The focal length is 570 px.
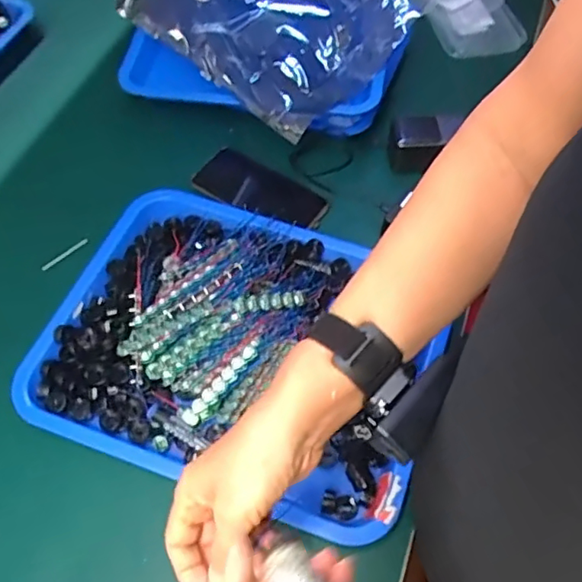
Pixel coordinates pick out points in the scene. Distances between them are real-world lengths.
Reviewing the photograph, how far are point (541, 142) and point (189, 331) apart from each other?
1.158 feet

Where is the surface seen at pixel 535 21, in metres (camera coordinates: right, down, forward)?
(0.398, -0.437, 0.932)

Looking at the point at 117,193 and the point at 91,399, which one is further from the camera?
the point at 117,193

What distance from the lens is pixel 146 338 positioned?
54.5 cm

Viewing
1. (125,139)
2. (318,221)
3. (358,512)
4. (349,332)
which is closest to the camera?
(349,332)

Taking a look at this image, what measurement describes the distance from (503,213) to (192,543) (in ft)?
0.920

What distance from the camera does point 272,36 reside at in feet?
2.462

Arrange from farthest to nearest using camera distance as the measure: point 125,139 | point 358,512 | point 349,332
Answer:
point 125,139 → point 358,512 → point 349,332

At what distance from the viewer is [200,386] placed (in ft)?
1.816

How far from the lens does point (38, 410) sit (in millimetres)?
545

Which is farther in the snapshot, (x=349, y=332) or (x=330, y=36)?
(x=330, y=36)

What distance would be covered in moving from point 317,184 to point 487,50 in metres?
0.363

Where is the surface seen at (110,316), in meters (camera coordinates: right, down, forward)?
(-0.189, 0.027, 0.605)

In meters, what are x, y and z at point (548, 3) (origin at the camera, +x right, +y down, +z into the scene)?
(0.421, -0.471, 0.941)

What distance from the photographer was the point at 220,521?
33.5cm

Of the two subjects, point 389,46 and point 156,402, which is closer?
point 156,402

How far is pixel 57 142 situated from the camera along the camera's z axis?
0.771m

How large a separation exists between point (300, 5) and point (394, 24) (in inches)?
5.65

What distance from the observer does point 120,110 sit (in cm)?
81.1

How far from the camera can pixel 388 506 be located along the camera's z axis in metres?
0.492

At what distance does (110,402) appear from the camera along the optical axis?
55.9 centimetres

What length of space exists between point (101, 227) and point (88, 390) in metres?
0.341

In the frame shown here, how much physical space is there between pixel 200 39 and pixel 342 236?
317 mm
